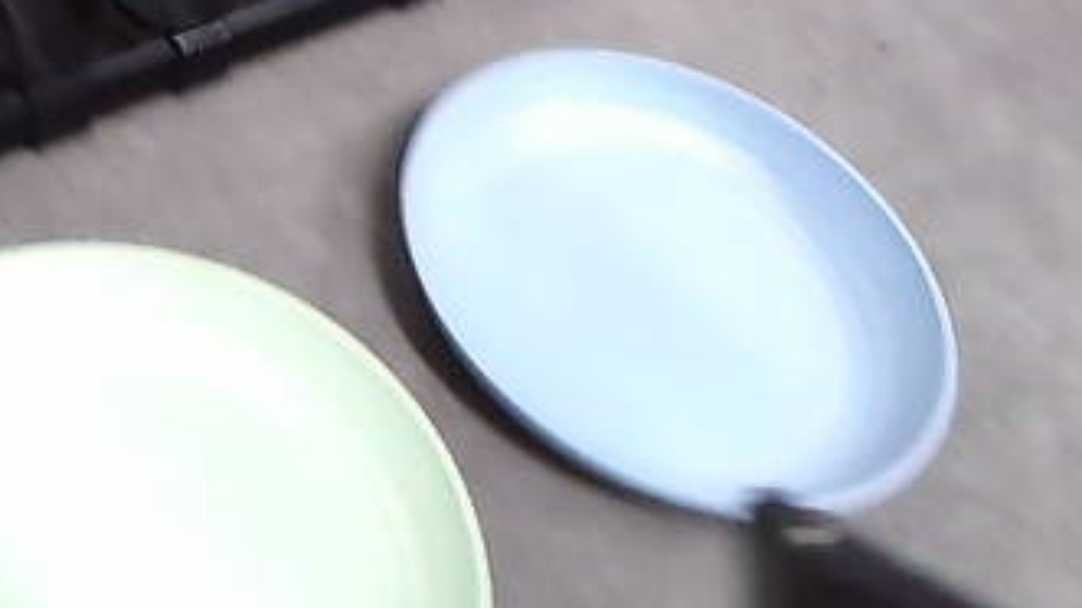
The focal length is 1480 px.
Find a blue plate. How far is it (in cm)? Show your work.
Location: (648, 259)
Endpoints: (407, 151), (945, 420)
Apparent size = √((945 − 407)² + (420 − 151)²) = 602 px
Physical size ≈ 20.4 cm
Distance = focal length × physical size ÷ apparent size = 1480 × 20.4 ÷ 602 = 50.2 cm
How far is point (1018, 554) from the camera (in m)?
0.49
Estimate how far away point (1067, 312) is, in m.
0.58
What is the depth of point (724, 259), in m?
0.55
